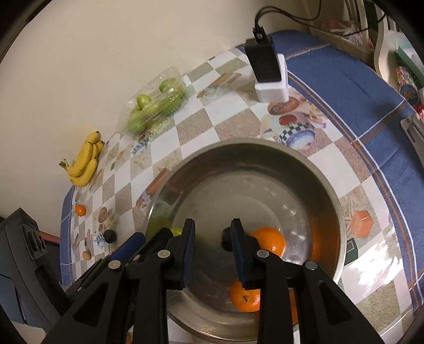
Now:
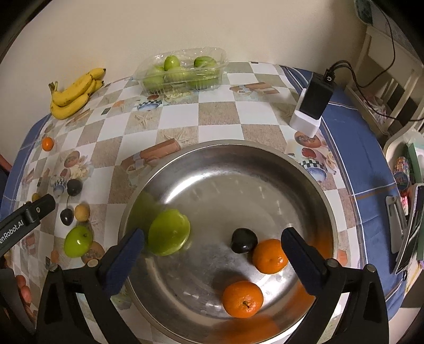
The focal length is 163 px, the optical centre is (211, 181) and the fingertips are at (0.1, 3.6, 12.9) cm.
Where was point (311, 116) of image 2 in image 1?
[272, 81]
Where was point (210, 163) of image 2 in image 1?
[194, 176]
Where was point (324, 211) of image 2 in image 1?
[314, 178]
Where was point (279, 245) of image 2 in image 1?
[272, 232]
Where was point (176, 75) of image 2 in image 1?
[150, 110]
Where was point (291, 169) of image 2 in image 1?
[265, 149]
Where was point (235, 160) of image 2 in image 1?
[215, 163]
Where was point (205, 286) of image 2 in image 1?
[220, 286]
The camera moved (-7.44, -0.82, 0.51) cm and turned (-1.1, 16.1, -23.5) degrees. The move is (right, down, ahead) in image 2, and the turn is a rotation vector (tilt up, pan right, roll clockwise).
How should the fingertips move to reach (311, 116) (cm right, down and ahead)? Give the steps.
In image 1: (272, 81)
Lens distortion: too large to triangulate
Depth ≈ 20.8 cm
Right of the camera ≈ 16.0 cm
Down from the camera ≈ -10.4 cm
Offset = (right, down, depth) - fingertips = (16.0, -10.4, 20.8) - (0.1, 3.6, 12.9) = (15.9, -14.0, 7.9) cm
Between the fingers? no
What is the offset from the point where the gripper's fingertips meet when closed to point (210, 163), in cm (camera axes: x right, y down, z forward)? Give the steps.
In image 1: (194, 176)
Lens distortion: small
Without the rotation = (194, 176) rotated by (1.1, -16.1, 23.5) degrees = (151, 156)
Parallax in x = 151 - 210 = -59 px
Pixels from centre = 151 - 211 = -60 px
Depth = (focal length · move right - pixels from centre · move ahead) / parallax = (163 · (-7.44) - (-60) · 0.51) / (-59) = (-1212.72 - (-30.6)) / (-59) = -1182.12 / (-59) = 20.0 cm
Right of the camera = (x - centre x) · depth / focal length = (210 - 211) · 20.0 / 163 = -0.1 cm
Down from the camera = (y - centre y) · depth / focal length = (163 - 181) · 20.0 / 163 = -2.2 cm
Offset = (right, down, depth) - fingertips = (-0.1, -2.2, 20.0) - (0.1, 3.6, 12.9) = (-0.2, -5.8, 7.1) cm
Between the fingers? no
